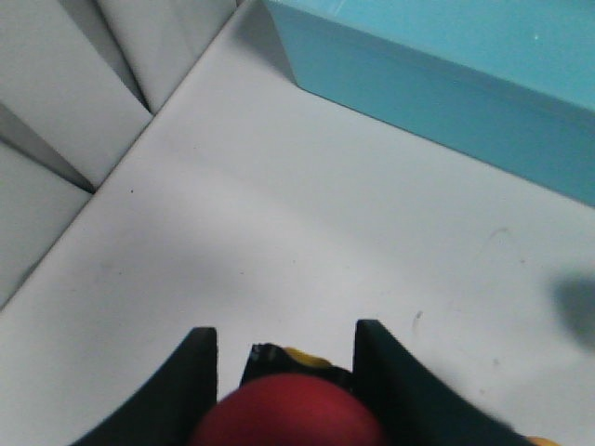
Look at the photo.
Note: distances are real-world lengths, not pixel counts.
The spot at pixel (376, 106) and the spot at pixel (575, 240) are 16.2 centimeters apart.
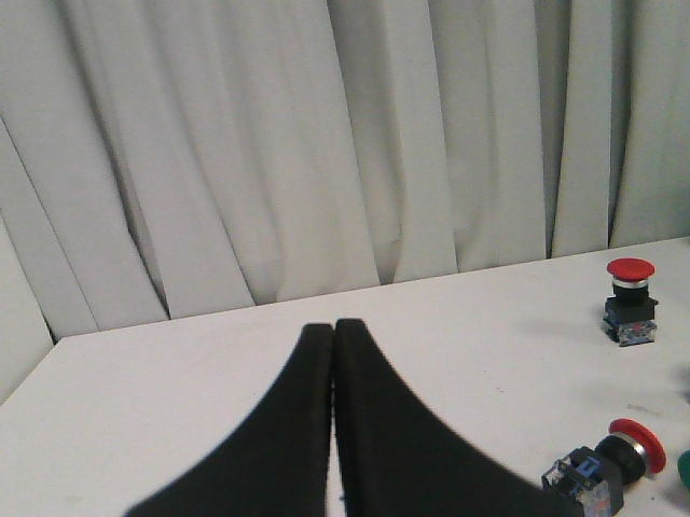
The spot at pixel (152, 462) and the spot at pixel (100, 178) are 31.2 centimeters apart.
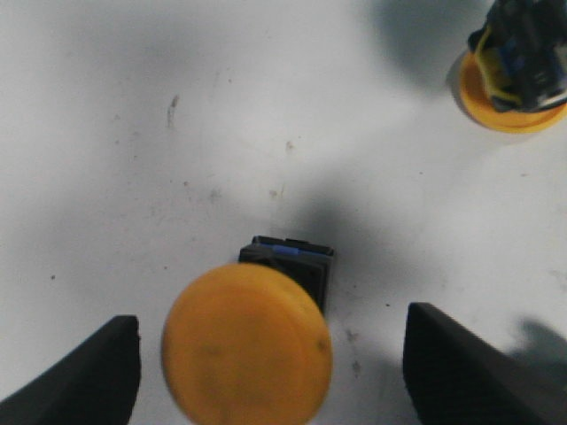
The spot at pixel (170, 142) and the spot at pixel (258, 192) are 4.7 centimeters apart.
